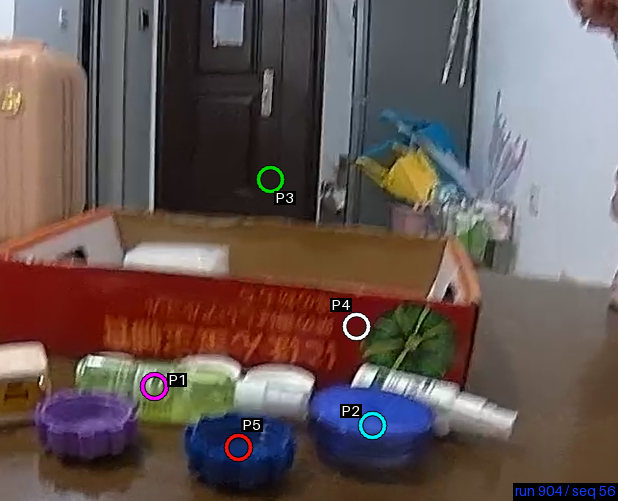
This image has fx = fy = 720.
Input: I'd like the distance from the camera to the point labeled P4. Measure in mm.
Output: 433
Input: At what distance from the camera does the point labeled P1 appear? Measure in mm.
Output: 377
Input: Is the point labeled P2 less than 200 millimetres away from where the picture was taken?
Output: no
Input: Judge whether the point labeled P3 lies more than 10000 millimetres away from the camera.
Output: no
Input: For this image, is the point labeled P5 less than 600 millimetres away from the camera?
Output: yes
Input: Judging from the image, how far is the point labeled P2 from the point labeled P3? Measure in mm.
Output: 4793
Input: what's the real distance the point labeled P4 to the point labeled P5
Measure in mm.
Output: 130
